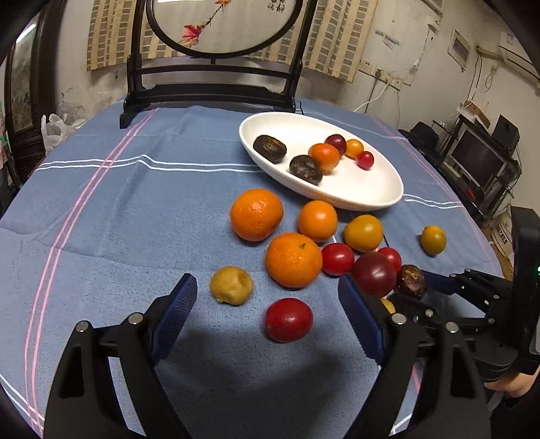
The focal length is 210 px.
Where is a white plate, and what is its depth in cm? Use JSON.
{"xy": [351, 188], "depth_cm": 26.7}
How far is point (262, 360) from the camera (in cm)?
11.6
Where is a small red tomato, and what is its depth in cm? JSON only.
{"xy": [287, 319], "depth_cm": 11.7}
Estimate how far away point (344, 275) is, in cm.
10.8
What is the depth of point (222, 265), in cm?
15.9
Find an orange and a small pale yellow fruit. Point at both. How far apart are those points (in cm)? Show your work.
Orange: at (293, 261), depth ≈ 14.1 cm
Small pale yellow fruit: at (231, 285), depth ≈ 12.9 cm
Offset in the image plane ≈ 4.4 cm
Depth offset = 14.1 - 12.9 = 1.2 cm
Straight-line distance = √(offset in the image plane² + depth offset²) = √(4.4² + 1.2²) = 4.6 cm
